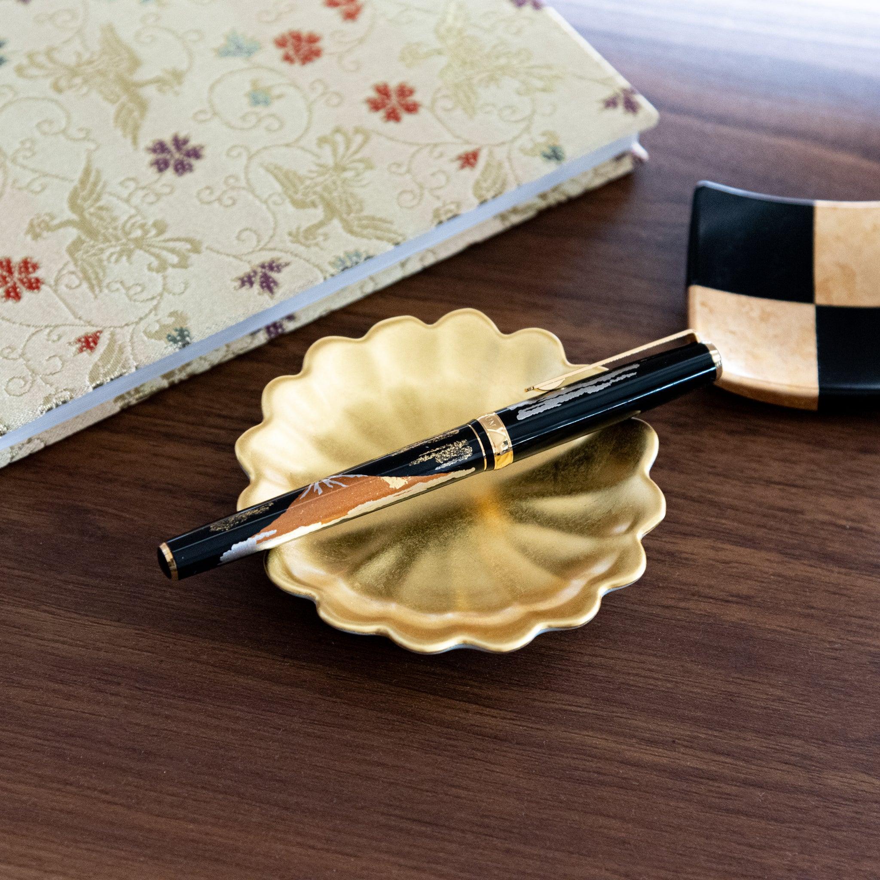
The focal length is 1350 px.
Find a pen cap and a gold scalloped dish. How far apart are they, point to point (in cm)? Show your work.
Pen cap: pixel (608, 397), depth: about 30.8 cm
Gold scalloped dish: pixel (457, 527), depth: about 30.5 cm
Offset in the image plane: about 4.5 cm
Depth offset = 30.8 - 30.5 = 0.3 cm
Straight-line distance = sqrt(offset in the image plane^2 + depth offset^2) = sqrt(4.5^2 + 0.3^2) = 4.5 cm
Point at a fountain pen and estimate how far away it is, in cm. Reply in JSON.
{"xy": [448, 455], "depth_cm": 29.9}
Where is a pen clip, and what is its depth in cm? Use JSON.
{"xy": [612, 360], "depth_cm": 32.5}
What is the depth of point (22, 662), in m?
0.299
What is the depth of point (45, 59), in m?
0.395
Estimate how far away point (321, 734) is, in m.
0.291
